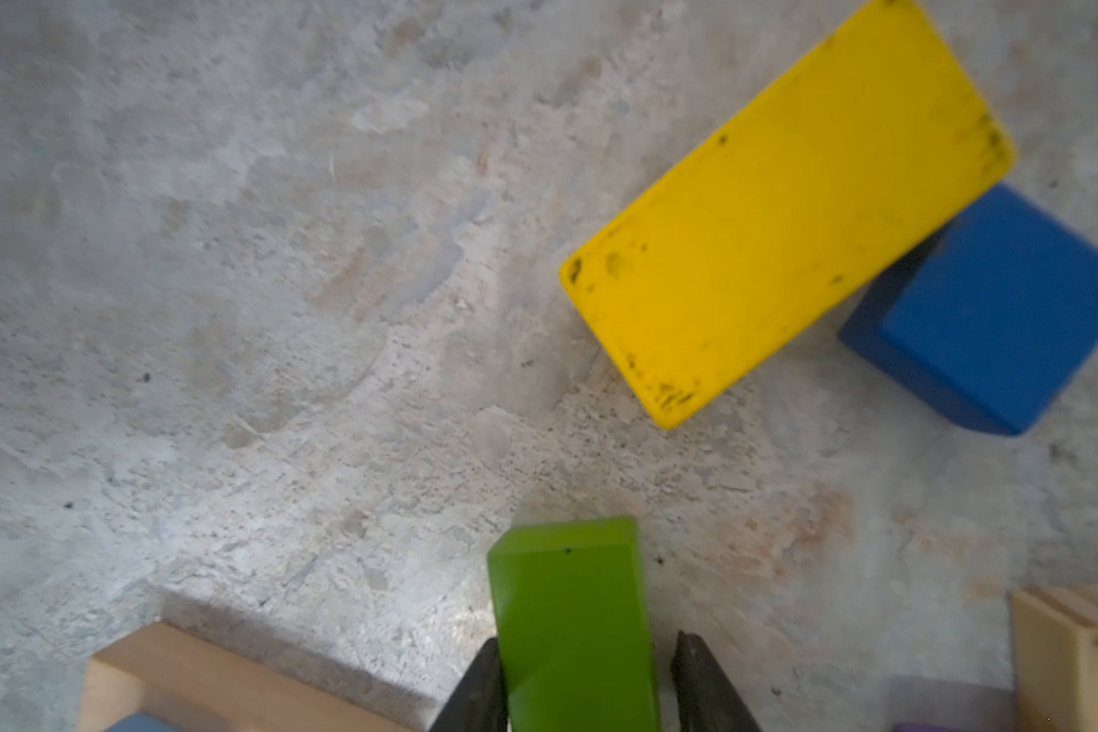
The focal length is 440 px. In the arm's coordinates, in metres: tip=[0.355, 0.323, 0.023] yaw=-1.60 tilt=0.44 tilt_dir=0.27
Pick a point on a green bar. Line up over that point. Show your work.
Green bar: at (564, 573)
Spot straight below the gripper: (586, 665)
Offset right in the image ≈ -0.003 m
Offset up in the image ≈ 0.023 m
Image right, in the arm's axes = (cos(yaw), sin(yaw)) = (cos(-1.60), sin(-1.60)) = (-0.029, -1.000)
Image up, in the arm's axes = (-sin(yaw), cos(yaw)) = (1.000, -0.029)
Move = offset right × image right + offset up × image up = -0.003 × (-0.029, -1.000) + 0.023 × (1.000, -0.029) = (0.023, 0.002) m
New position = tip + move = (0.355, 0.323) + (0.023, 0.002) = (0.378, 0.325) m
Distance to move = √(0.023² + 0.002²) = 0.023 m
Already lined up (within 0.02 m)? 0.023 ≥ 0.02, so no
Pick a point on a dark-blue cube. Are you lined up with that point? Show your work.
Dark-blue cube: at (981, 320)
Spot straight below the gripper: (586, 665)
Offset right in the image ≈ 0.067 m
Offset up in the image ≈ 0.065 m
Image right, in the arm's axes = (cos(yaw), sin(yaw)) = (cos(-1.60), sin(-1.60)) = (-0.029, -1.000)
Image up, in the arm's axes = (-sin(yaw), cos(yaw)) = (1.000, -0.029)
Move = offset right × image right + offset up × image up = 0.067 × (-0.029, -1.000) + 0.065 × (1.000, -0.029) = (0.063, -0.069) m
New position = tip + move = (0.355, 0.323) + (0.063, -0.069) = (0.418, 0.254) m
Distance to move = √(0.063² + (-0.069)²) = 0.093 m
Lined up (within 0.02 m)? 0.093 ≥ 0.02, so no
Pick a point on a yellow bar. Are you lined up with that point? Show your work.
Yellow bar: at (868, 146)
Spot straight below the gripper: (586, 665)
Offset right in the image ≈ 0.044 m
Offset up in the image ≈ 0.085 m
Image right, in the arm's axes = (cos(yaw), sin(yaw)) = (cos(-1.60), sin(-1.60)) = (-0.029, -1.000)
Image up, in the arm's axes = (-sin(yaw), cos(yaw)) = (1.000, -0.029)
Move = offset right × image right + offset up × image up = 0.044 × (-0.029, -1.000) + 0.085 × (1.000, -0.029) = (0.084, -0.046) m
New position = tip + move = (0.355, 0.323) + (0.084, -0.046) = (0.439, 0.277) m
Distance to move = √(0.084² + (-0.046)²) = 0.096 m
Lined up (within 0.02 m)? 0.096 ≥ 0.02, so no
